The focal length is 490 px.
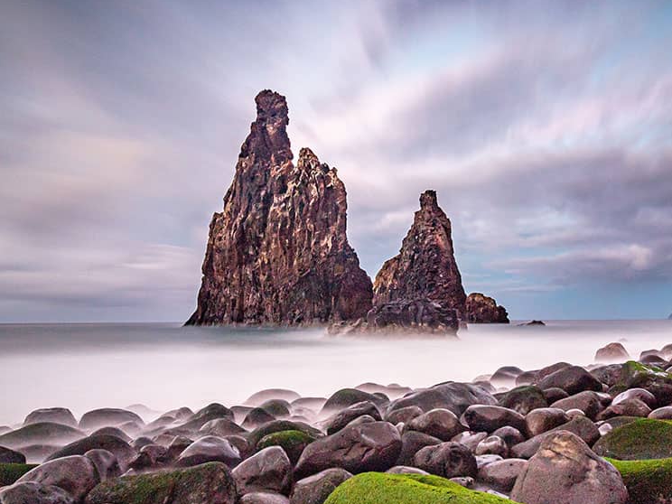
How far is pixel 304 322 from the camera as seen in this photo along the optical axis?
54.3 meters

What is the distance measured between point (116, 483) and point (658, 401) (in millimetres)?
6075

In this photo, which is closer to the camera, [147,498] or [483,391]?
[147,498]

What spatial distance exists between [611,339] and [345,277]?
29305 mm

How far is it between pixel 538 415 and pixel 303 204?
5915cm

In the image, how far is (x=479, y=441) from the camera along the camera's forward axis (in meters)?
4.69

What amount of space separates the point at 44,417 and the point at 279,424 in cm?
430

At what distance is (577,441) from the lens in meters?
2.92

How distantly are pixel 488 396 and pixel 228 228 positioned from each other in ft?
229

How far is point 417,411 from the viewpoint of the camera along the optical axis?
19.4 feet

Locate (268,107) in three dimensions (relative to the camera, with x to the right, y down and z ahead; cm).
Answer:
(-998, -2203, 7709)

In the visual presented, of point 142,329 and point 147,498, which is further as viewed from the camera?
point 142,329

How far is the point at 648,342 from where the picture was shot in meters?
25.4

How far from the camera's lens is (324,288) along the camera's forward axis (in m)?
54.6

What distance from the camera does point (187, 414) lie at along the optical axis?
801 cm

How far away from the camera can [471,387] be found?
23.2 ft

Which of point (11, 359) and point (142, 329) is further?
point (142, 329)

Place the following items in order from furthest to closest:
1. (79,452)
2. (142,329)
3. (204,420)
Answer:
(142,329)
(204,420)
(79,452)

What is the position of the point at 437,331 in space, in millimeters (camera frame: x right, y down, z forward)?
(5500, 4291, 25891)

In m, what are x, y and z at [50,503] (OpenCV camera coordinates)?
(-1.89, 1.68, 3.48)

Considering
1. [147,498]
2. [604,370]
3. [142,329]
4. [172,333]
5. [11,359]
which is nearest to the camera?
[147,498]

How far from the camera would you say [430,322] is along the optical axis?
87.3 feet

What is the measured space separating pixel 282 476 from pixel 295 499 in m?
0.66
